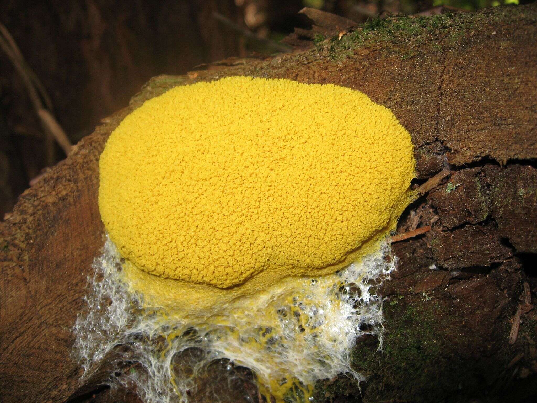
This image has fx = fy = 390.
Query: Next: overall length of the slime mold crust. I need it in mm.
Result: It comes to about 70mm.
